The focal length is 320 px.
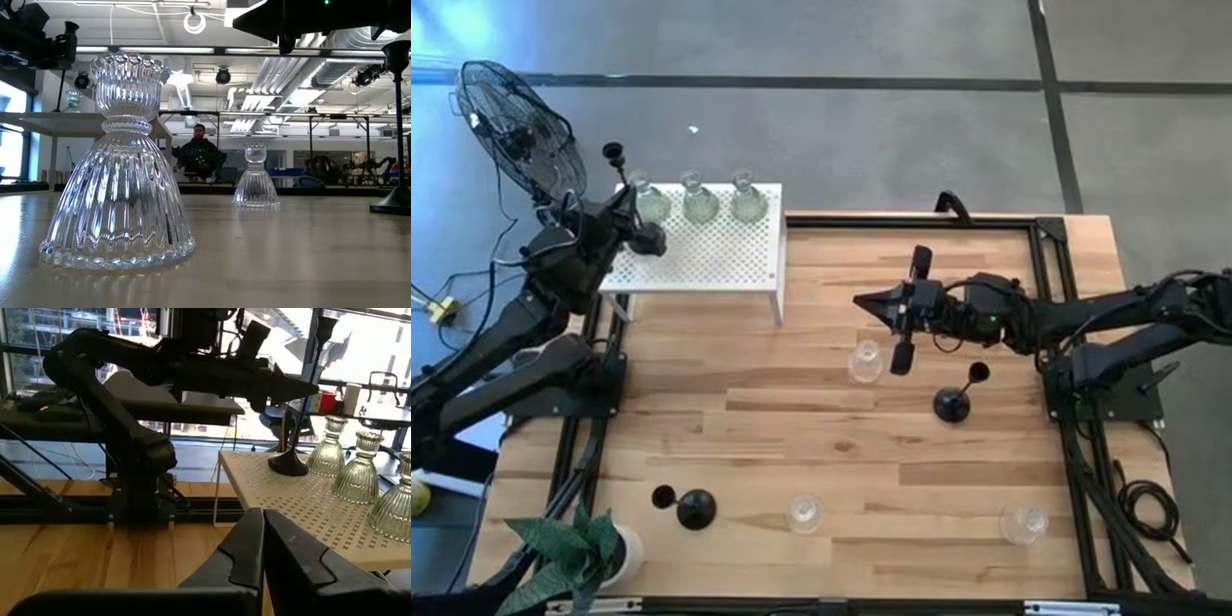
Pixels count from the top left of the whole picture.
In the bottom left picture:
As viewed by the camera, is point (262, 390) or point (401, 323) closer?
point (262, 390)

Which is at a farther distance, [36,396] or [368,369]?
[368,369]

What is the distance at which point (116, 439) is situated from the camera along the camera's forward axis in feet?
1.960

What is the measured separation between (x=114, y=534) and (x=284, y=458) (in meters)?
0.322

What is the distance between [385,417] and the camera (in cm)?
231.6

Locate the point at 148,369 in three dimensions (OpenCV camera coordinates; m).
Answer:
(-0.087, -0.142, 0.504)

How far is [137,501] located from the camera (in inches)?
23.54

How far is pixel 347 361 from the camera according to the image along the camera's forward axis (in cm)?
339.2

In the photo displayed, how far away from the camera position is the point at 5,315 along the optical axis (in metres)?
3.073

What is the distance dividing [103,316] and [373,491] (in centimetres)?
333.7

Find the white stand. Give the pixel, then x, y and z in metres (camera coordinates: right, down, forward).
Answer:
(347, 524), at (0.168, 0.074, 0.358)

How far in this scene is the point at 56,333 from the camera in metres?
3.174

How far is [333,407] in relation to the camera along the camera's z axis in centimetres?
219.4

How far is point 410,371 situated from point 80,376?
404.9cm

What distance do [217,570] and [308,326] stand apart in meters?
3.735

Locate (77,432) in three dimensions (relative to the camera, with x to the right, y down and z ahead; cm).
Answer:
(-35.8, -8.3, 93.7)

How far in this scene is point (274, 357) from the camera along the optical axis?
11.066 feet
